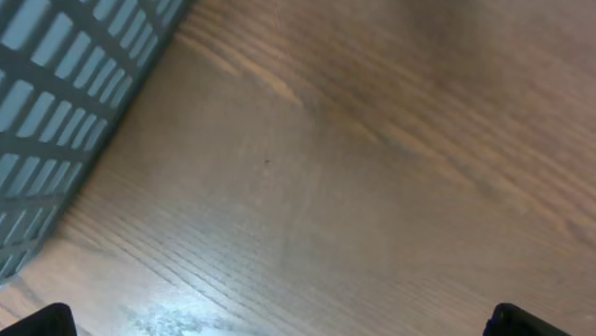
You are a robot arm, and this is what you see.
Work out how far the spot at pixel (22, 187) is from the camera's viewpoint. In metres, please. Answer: It's roughly 0.235 m from the lens.
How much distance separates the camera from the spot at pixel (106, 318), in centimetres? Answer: Estimated at 33.9 cm.
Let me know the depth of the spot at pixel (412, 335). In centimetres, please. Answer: Roughly 34.9 cm.
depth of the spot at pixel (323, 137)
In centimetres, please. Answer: 36.2 cm from the camera.
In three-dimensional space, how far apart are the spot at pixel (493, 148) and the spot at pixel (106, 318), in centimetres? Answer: I'd say 35.4 cm.
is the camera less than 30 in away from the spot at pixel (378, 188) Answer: yes
